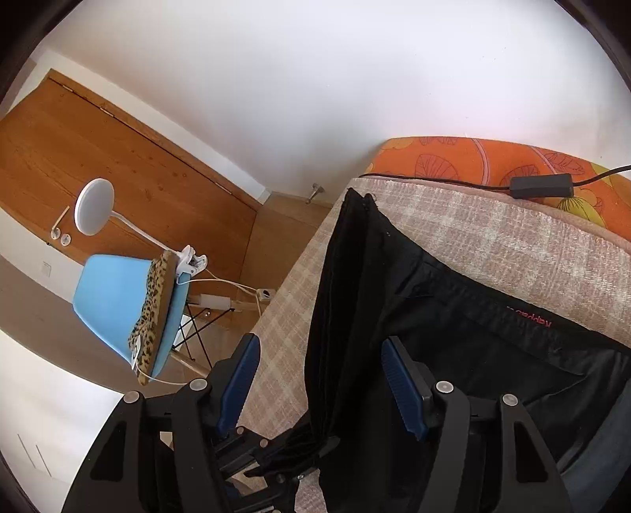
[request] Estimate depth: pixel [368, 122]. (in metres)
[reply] 0.341 metres
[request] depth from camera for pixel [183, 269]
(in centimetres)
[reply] 57.4 centimetres
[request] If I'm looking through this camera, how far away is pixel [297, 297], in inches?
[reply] 11.9 inches
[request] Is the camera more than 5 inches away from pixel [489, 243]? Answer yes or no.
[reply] yes
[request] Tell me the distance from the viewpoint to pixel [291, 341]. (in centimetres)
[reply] 27.3 centimetres
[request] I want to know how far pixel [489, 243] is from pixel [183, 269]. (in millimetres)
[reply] 641 millimetres
